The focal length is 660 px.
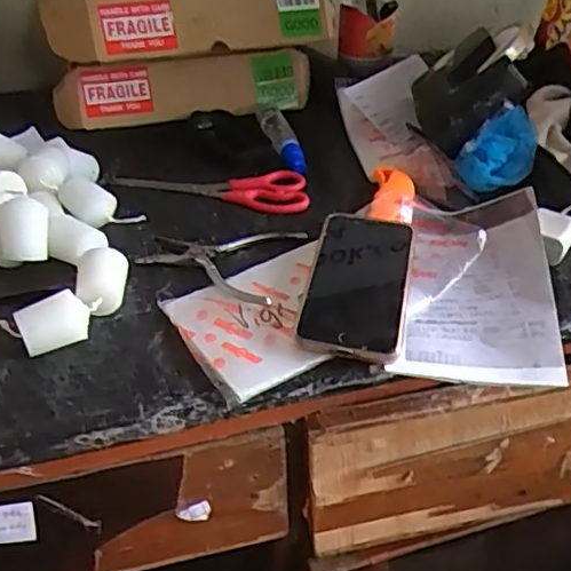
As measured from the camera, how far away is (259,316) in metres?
0.498

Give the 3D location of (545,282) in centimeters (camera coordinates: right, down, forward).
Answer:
(20.1, -0.3, 50.8)

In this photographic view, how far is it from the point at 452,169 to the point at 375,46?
0.929 ft

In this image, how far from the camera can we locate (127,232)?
0.595m

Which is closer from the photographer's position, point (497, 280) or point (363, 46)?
point (497, 280)

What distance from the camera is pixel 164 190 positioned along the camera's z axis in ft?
2.165

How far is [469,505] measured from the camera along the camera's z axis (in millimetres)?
535

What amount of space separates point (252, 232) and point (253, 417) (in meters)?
0.192

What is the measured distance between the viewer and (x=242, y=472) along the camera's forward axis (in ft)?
1.577

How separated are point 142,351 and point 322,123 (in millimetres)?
419

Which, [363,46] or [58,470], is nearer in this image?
[58,470]

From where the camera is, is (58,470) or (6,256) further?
(6,256)

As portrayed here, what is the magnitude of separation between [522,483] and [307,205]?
12.10 inches

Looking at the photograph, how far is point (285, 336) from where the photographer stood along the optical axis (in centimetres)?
48.3

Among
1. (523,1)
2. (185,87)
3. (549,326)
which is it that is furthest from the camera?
(523,1)

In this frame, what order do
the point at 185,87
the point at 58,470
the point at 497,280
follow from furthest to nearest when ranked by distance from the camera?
the point at 185,87 > the point at 497,280 > the point at 58,470

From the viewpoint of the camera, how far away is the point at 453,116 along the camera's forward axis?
67.6 cm

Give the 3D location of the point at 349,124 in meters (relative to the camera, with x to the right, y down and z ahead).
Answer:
(0.075, -0.189, 0.772)

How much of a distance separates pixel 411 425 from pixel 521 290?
0.454ft

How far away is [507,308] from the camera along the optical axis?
50.5 cm

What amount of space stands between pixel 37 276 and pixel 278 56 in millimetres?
397

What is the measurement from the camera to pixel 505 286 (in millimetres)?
522

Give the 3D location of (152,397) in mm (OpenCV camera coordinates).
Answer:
(-89, 75, 446)
